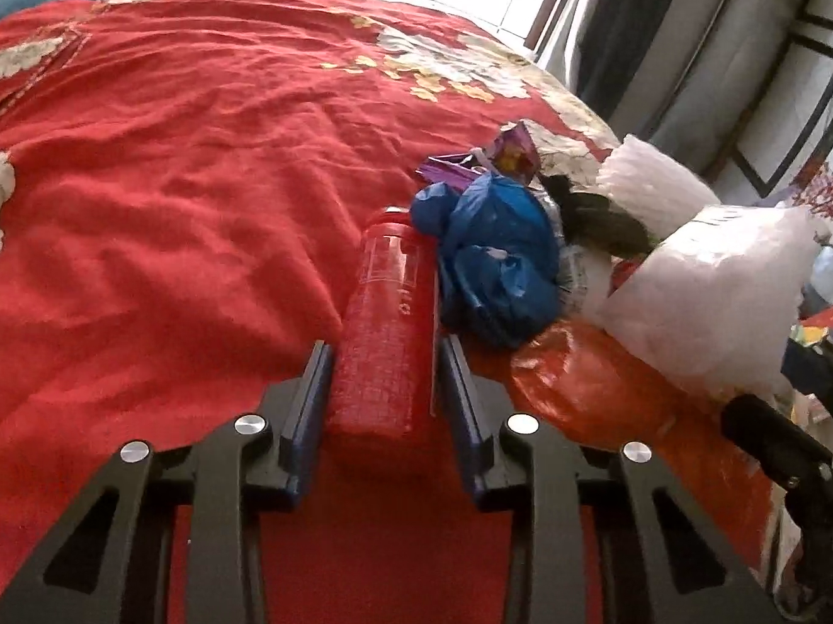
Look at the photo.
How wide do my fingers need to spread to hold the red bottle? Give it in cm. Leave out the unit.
2.8
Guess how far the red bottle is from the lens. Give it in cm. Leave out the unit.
9.0
